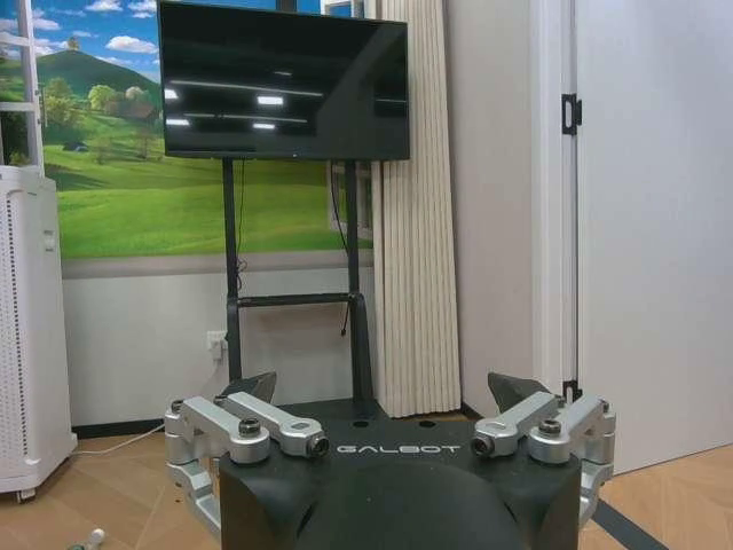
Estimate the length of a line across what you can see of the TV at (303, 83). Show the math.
Actual size ≈ 94.5 cm
Edges: (162, 80), (408, 86)
Apparent size = sqrt((408 - 162)^2 + (86 - 80)^2) = 246 px
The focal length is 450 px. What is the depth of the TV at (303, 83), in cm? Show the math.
Distance = focal length * actual size / apparent size = 450 * 94.5 / 246 = 172.9 cm
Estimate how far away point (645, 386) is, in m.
1.511
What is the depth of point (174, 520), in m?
1.304
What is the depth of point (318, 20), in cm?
172.4
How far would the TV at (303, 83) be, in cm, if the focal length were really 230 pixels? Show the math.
Distance = focal length * actual size / apparent size = 230 * 94.5 / 246 = 88.4 cm
